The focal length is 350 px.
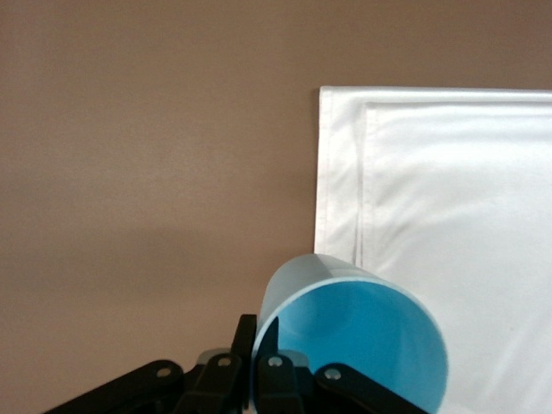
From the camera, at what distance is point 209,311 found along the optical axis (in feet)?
1.17

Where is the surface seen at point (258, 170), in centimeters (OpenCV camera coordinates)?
(-1.8, -3.6, 34.7)

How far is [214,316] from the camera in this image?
35.8 cm

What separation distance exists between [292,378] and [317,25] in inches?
12.85

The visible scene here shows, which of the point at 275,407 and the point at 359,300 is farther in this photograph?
the point at 359,300

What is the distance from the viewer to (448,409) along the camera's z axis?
1.193ft

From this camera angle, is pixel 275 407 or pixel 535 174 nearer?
pixel 275 407

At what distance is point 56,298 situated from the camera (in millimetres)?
357

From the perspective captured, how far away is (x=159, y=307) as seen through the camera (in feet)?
1.17

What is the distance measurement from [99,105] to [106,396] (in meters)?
0.32

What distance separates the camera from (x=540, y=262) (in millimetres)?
352

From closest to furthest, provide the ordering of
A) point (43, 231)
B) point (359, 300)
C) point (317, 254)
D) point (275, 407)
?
point (275, 407) → point (359, 300) → point (317, 254) → point (43, 231)

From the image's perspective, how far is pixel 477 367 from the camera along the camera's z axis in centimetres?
36.0

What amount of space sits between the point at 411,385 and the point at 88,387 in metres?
0.35

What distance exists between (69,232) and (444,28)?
1.393 ft

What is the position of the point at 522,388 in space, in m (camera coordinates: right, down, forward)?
(0.264, 0.195, 0.362)

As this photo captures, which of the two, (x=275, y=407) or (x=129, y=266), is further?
(x=129, y=266)

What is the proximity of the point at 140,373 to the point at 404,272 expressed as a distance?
0.30m

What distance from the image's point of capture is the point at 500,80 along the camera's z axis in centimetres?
33.9

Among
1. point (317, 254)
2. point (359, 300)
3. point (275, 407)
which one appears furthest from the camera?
point (317, 254)

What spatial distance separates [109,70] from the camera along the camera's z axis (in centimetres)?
34.0

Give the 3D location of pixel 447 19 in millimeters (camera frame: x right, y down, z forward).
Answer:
(167, -183, 336)

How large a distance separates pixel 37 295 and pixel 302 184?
29.7 centimetres
